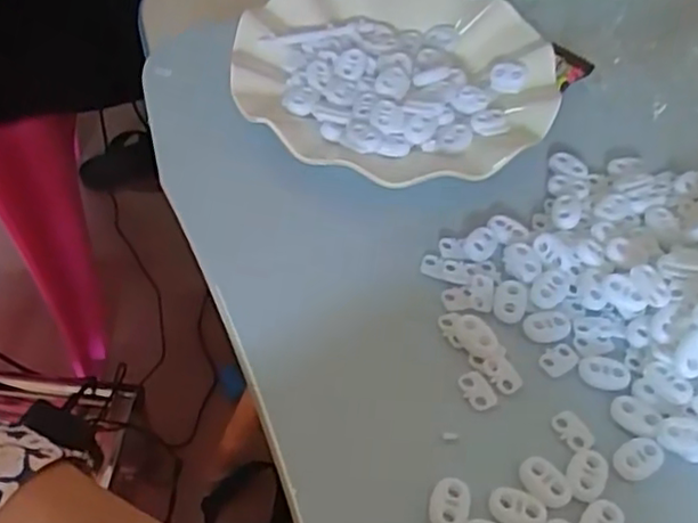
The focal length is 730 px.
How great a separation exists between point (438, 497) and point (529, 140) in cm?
20.1

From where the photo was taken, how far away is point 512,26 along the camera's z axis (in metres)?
0.456

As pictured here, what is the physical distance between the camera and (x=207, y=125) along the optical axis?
15.68 inches

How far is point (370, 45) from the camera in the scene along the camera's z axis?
445mm

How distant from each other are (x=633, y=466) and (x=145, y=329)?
3.408 ft

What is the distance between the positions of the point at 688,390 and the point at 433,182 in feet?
0.489

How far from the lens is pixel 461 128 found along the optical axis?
407 millimetres

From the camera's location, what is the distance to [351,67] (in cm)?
42.2

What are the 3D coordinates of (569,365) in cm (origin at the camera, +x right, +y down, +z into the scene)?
(10.0, 4.7, 33.4)

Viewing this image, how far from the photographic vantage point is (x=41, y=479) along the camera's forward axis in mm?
263

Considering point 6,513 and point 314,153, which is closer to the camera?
point 6,513

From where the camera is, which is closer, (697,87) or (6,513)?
(6,513)

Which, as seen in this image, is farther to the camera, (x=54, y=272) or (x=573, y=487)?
(x=54, y=272)

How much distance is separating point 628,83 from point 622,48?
0.123 feet

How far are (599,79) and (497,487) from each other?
0.274 meters

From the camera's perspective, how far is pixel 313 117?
15.90 inches

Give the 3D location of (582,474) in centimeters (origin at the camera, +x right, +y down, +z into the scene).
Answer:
(9.4, 8.6, 29.6)

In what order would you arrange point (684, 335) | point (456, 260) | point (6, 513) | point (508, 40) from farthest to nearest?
point (508, 40)
point (456, 260)
point (684, 335)
point (6, 513)

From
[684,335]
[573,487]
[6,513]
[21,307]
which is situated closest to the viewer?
[6,513]

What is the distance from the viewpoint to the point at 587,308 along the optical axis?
0.351m

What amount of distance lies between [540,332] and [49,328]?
3.612ft

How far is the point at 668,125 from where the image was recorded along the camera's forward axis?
0.433 m

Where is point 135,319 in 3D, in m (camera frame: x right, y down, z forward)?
(-0.365, 0.099, 1.229)
